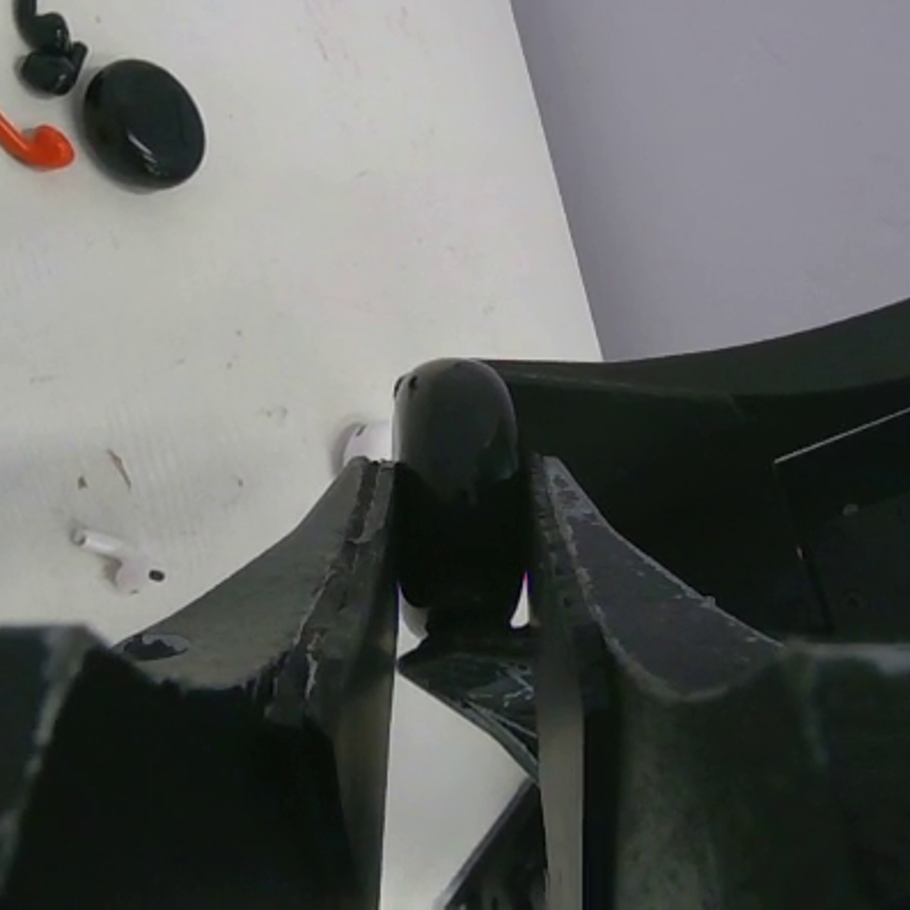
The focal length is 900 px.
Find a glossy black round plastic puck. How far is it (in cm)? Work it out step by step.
Position in the image: (138, 113)
Edges: (94, 77), (191, 174)
Apparent size = sqrt((191 - 94)^2 + (174 - 77)^2) = 137 px
Real size ≈ 4.8 cm
Distance from the camera = focal length * real size / apparent size = 900 * 4.8 / 137 = 31.5 cm
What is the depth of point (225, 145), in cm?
39.2
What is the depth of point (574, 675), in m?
0.078
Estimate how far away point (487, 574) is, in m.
0.138
